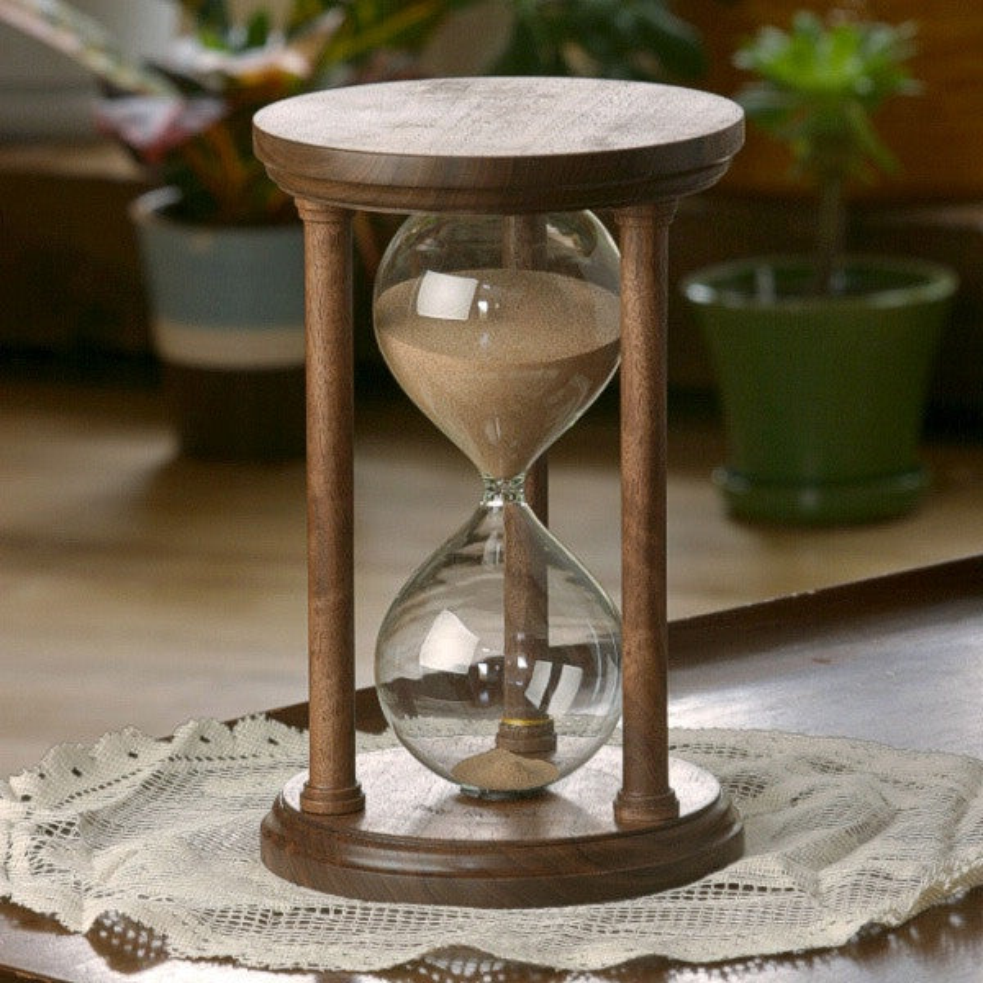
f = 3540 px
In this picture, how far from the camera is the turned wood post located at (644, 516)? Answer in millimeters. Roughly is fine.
Roughly 1084 millimeters
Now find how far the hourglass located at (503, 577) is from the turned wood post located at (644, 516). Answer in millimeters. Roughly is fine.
Roughly 67 millimeters
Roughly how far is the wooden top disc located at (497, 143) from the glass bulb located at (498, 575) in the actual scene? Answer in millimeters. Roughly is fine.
Roughly 151 millimeters
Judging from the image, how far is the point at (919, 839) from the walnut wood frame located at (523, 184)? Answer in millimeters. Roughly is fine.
Roughly 251 millimeters
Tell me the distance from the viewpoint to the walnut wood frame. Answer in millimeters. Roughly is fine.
Roughly 1039 millimeters
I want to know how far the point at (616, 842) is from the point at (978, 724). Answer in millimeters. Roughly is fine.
Roughly 212 millimeters
